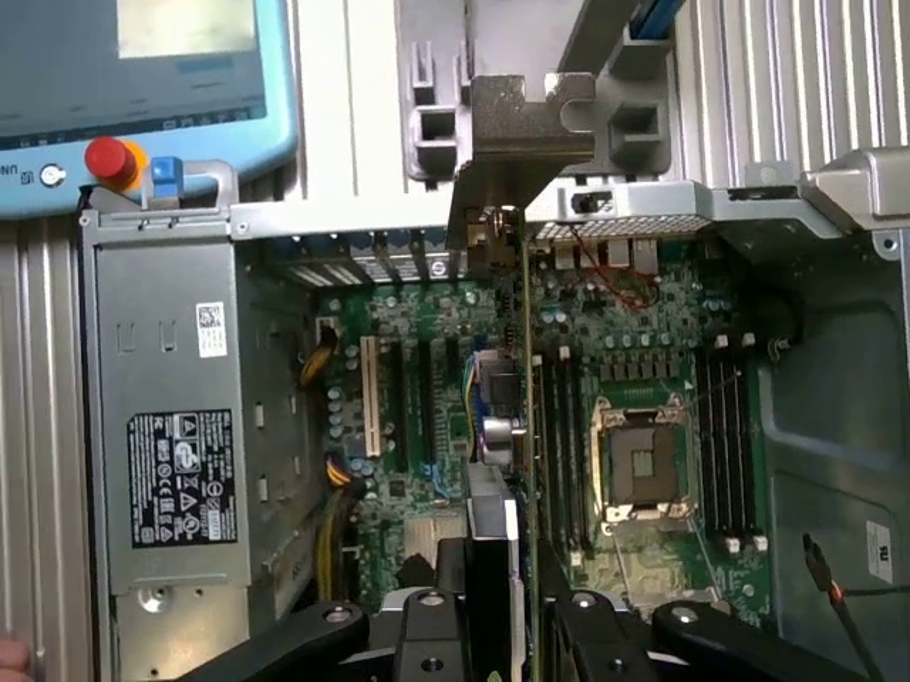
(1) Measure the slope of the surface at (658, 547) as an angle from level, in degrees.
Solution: 5
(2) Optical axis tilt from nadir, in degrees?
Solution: 4
